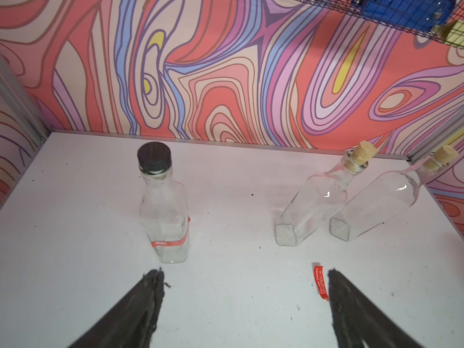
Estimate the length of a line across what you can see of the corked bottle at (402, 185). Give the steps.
Real span ≈ 28.2 cm
Edge pixels: (330, 231), (457, 151)
Span in pixels = √((457 − 330)² + (231 − 151)²) = 150 px
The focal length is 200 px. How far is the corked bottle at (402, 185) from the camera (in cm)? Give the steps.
Depth = focal length × real span ÷ span in pixels = 200 × 28.2 ÷ 150 = 37.6 cm
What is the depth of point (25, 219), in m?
0.370
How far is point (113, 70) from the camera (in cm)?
43.0
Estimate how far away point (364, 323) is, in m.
0.066
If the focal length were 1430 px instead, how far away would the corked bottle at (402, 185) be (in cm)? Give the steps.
Depth = focal length × real span ÷ span in pixels = 1430 × 28.2 ÷ 150 = 268.8 cm
